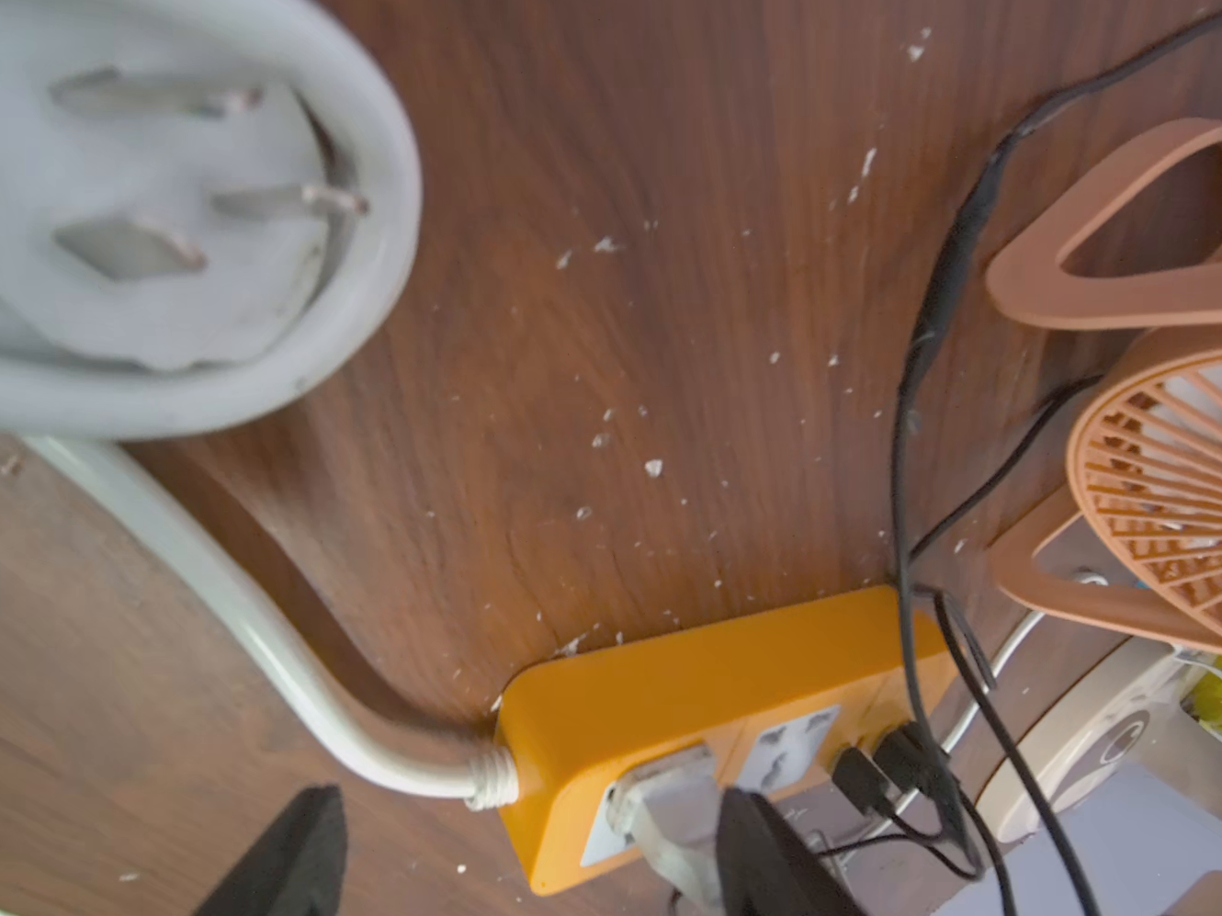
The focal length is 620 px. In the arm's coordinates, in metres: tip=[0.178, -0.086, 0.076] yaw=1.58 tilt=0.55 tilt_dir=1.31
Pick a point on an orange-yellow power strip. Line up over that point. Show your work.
Orange-yellow power strip: pixel (694, 695)
Where the gripper would land: (402, 564)
Error right in the picture ~ 0.066 m
Error up in the picture ~ -0.057 m
Picture right, in the arm's axes = (cos(yaw), sin(yaw)) = (cos(1.58), sin(1.58)) = (-0.009, 1.000)
Picture up, in the arm's axes = (-sin(yaw), cos(yaw)) = (-1.000, -0.009)
Move = error right * picture right + error up * picture up = 0.066 * (-0.009, 1.000) + (-0.057) * (-1.000, -0.009) = (0.056, 0.067) m
Target = tip + move = (0.178, -0.086) + (0.056, 0.067) = (0.234, -0.019) m
Length of the move = sqrt(0.056**2 + 0.067**2) = 0.087 m
Lined up before moving (within 0.02 m)? 0.087 >= 0.02, so no
